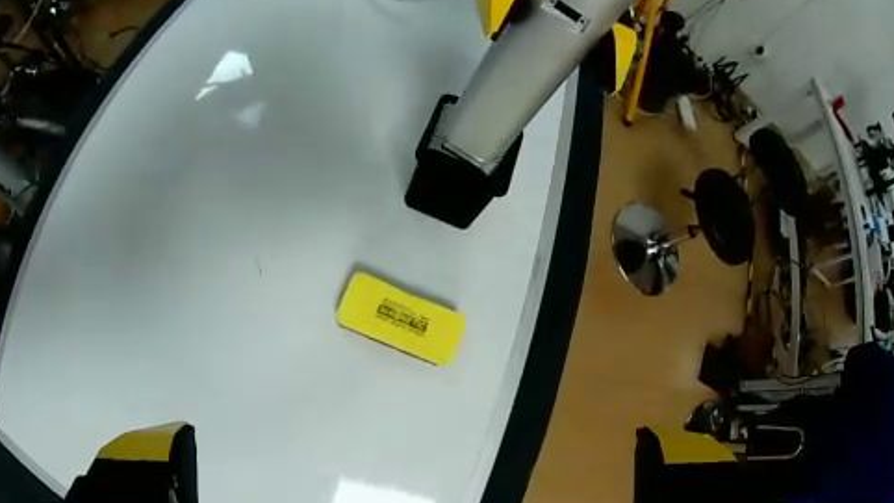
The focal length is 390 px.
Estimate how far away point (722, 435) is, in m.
1.22
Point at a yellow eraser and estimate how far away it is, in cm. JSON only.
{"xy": [379, 310], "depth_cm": 33.3}
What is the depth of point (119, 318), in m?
0.31
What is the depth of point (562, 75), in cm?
19.5
